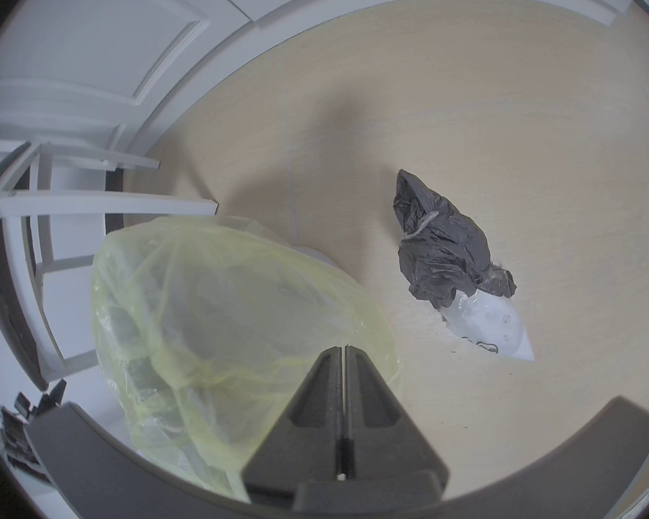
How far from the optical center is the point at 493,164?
0.178 m

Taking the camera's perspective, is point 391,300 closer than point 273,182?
Yes

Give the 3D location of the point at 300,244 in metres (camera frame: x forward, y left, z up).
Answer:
(0.310, 0.038, 0.024)

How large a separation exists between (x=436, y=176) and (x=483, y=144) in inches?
3.02

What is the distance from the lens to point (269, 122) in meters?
0.298

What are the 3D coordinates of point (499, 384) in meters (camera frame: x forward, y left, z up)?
(0.208, -0.260, -0.197)

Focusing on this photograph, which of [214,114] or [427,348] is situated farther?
[214,114]

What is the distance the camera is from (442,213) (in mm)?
148

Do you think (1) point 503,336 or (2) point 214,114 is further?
(2) point 214,114

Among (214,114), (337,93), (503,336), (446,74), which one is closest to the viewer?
(503,336)

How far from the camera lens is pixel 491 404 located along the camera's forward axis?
0.215 meters

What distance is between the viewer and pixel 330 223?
283mm

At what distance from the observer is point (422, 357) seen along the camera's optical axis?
0.255 metres

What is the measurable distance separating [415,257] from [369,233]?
0.416ft

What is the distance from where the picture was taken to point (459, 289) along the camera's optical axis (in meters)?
0.126

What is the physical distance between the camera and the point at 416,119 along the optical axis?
0.677 feet

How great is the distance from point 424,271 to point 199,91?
608 millimetres

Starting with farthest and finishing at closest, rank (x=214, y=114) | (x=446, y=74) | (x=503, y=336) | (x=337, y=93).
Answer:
(x=214, y=114) > (x=337, y=93) > (x=446, y=74) > (x=503, y=336)

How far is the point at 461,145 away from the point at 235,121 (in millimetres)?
404

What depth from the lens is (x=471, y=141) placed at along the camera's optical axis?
0.601 ft

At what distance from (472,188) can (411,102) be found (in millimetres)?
140

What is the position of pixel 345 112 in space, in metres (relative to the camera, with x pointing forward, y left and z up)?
(0.244, -0.027, 0.212)

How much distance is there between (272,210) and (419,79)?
29.9cm
